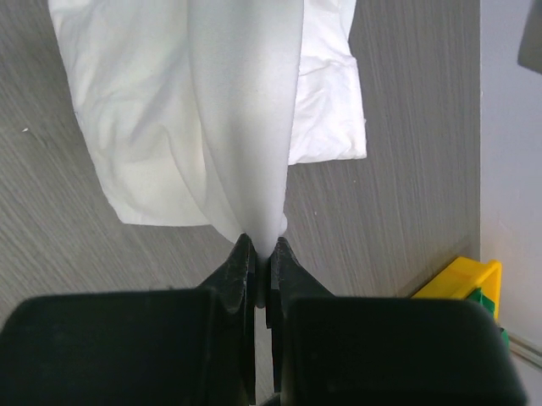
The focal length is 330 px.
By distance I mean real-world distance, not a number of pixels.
Input: Please compute the straight-line distance between the spot at (315, 96) and the spot at (379, 106). Use a full sentence.
Output: In the real scene, the spot at (315, 96) and the spot at (379, 106) are separated by 124 mm, point to point.
Input: Which is more close to camera, the spot at (112, 148) or the spot at (80, 177)? Use a full sentence.
Output: The spot at (112, 148) and the spot at (80, 177) differ in depth, and the closer of them is the spot at (112, 148).
Input: Length of the straight line joining the spot at (80, 177) and the spot at (94, 57)? Use a full sentence.
Output: A string stretched from the spot at (80, 177) to the spot at (94, 57) would measure 100 mm.
Input: What's the camera's distance to the spot at (333, 212)? Tell me briefly.
Output: The depth of the spot at (333, 212) is 384 mm.
Input: distance camera the spot at (194, 152)
Use a full sentence.
Output: The spot at (194, 152) lies at roughly 169 mm from the camera.
